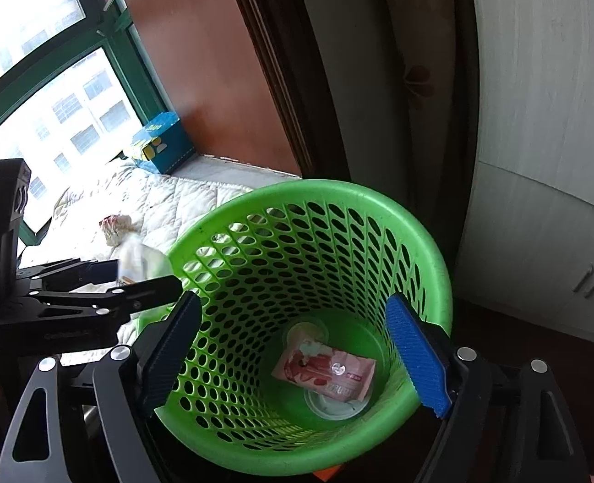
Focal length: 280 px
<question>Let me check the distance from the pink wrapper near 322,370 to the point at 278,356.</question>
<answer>3 inches</answer>
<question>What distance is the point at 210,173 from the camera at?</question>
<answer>20 inches</answer>
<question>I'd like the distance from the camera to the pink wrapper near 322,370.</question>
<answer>13 inches</answer>
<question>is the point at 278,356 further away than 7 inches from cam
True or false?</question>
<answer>true</answer>
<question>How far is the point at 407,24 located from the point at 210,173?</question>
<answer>19 inches</answer>
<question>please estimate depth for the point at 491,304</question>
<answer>26 inches</answer>
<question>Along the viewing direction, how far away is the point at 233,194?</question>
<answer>16 inches</answer>
